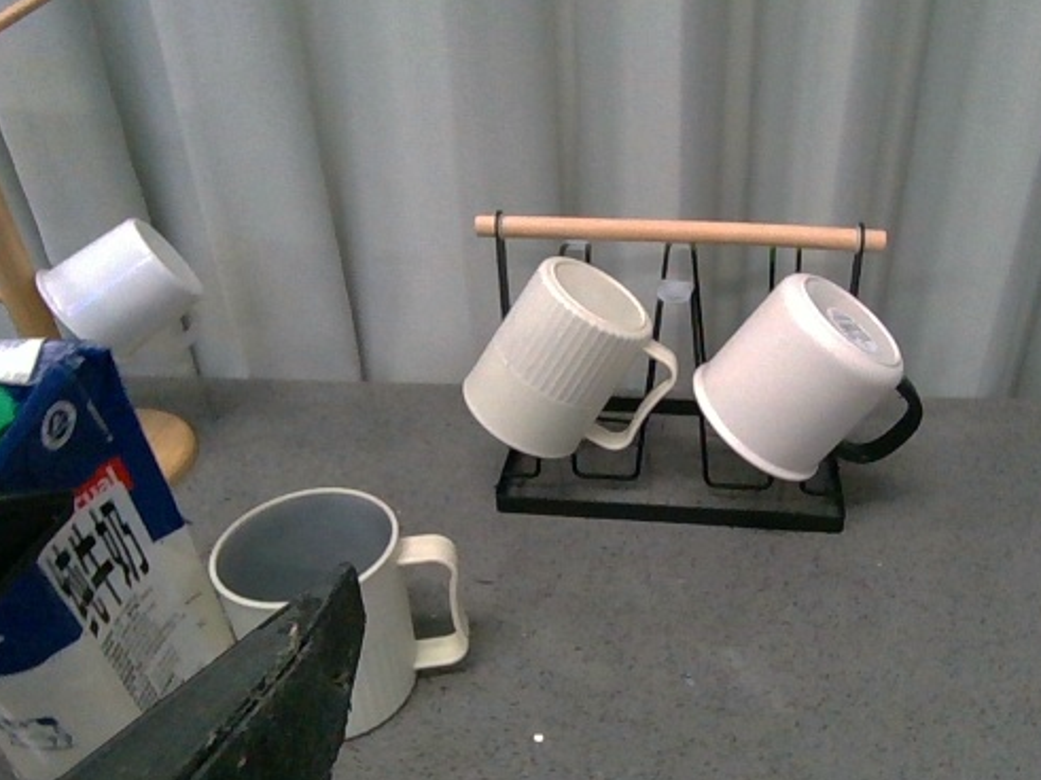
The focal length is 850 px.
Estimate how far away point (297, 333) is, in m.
0.686
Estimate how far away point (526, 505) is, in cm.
55.5
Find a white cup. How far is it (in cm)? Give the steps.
Position in the image: (121, 287)
Edge pixels: (92, 242), (149, 337)
Span in pixels = sqrt((149 - 92)**2 + (337 - 242)**2) = 111 px
True span ~ 6.7 cm
Depth = focal length * true span / span in pixels = 850 * 6.7 / 111 = 51.3 cm
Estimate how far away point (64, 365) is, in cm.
30.1
